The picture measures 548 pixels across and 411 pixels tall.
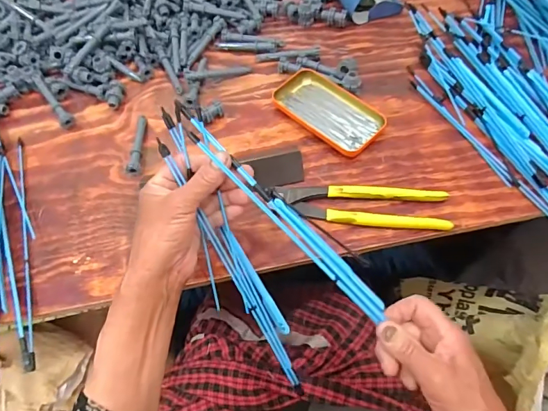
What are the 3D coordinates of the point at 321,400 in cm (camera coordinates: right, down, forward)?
(6.4, 25.9, 53.5)

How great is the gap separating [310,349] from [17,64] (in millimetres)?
601

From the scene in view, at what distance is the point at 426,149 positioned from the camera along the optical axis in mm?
502

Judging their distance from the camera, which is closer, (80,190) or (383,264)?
(80,190)

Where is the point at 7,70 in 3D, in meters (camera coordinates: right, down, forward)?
(-0.393, -0.199, 0.573)

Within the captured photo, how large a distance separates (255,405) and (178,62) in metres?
0.499

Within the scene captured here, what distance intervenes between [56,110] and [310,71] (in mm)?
359

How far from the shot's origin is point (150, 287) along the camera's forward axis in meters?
0.326

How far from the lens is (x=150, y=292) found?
327 millimetres

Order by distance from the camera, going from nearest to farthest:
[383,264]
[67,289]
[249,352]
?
[67,289]
[249,352]
[383,264]

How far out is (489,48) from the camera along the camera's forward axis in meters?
0.575

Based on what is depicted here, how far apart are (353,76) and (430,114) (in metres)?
0.114

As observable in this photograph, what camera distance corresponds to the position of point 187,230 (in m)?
0.340

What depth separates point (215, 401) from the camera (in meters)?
0.538

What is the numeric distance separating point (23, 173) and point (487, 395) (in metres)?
0.566

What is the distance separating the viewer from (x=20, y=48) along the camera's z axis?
594mm

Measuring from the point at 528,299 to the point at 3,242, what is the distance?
88.3cm

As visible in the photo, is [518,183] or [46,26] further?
[46,26]

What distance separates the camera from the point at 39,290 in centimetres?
43.3

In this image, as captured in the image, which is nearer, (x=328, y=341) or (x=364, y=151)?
(x=364, y=151)

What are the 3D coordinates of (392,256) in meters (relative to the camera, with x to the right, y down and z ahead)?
(0.299, 0.129, 1.017)

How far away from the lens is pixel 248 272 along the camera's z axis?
415 millimetres

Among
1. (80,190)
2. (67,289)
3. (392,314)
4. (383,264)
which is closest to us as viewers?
(392,314)
